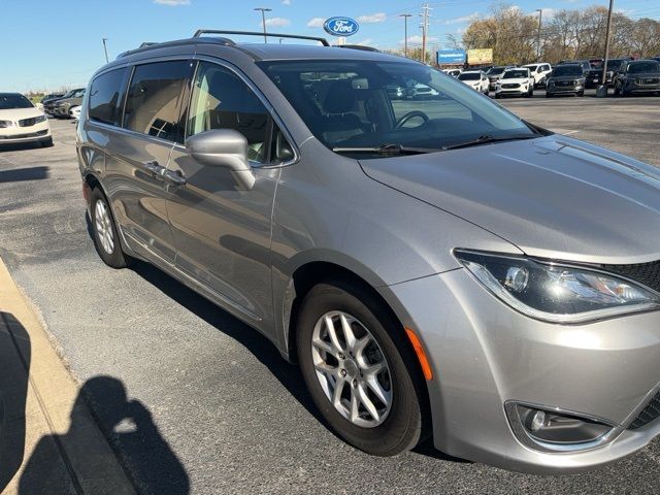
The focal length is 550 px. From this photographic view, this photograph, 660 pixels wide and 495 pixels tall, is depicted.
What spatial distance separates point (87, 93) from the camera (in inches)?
209

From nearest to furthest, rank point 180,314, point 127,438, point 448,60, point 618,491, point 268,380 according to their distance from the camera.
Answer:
1. point 618,491
2. point 127,438
3. point 268,380
4. point 180,314
5. point 448,60

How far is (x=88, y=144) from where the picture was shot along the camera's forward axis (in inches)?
193

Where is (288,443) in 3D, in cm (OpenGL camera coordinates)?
(-19, -91, -254)

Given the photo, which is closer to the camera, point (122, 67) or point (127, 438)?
point (127, 438)

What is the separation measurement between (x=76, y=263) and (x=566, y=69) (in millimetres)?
31137

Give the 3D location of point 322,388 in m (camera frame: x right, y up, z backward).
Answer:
(-0.04, -0.66, -2.57)

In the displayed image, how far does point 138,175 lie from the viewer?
384 cm

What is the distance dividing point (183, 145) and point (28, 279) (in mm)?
2642

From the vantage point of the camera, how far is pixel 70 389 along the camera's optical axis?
9.97 feet

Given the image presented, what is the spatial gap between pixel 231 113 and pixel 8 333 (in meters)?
2.24

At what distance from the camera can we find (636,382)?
1828mm

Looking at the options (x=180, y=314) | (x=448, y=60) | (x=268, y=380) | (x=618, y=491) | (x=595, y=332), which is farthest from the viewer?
(x=448, y=60)

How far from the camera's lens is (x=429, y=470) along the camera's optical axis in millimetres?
2320

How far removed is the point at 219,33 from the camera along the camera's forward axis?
403 centimetres

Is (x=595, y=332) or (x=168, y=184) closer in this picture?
(x=595, y=332)

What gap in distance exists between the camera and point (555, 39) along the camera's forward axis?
259 feet

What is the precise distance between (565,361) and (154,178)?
2.76m

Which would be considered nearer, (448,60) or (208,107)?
(208,107)

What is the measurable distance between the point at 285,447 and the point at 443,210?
51.9 inches

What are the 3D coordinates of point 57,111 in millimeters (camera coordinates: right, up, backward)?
(-16935, 8419, -34094)

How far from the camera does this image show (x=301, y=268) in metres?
2.44

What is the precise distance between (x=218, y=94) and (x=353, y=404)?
6.17ft
